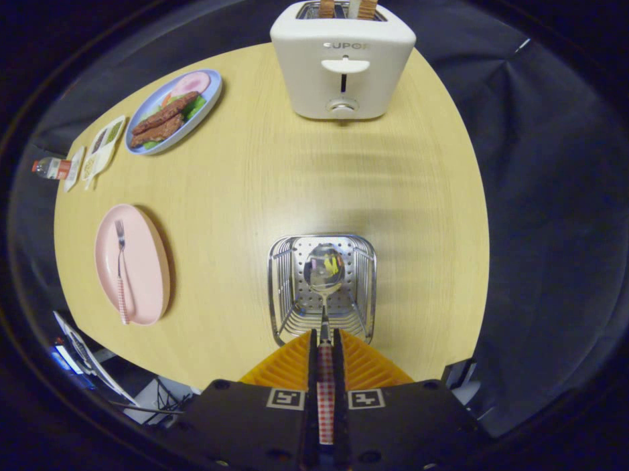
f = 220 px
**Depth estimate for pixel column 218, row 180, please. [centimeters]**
26.0 cm

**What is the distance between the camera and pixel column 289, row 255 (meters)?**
0.237 m

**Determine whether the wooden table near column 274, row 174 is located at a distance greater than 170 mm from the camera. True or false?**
True

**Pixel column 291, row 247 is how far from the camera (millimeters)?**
238 mm

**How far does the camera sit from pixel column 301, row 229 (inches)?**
9.8 in

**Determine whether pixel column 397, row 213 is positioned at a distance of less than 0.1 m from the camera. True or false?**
False

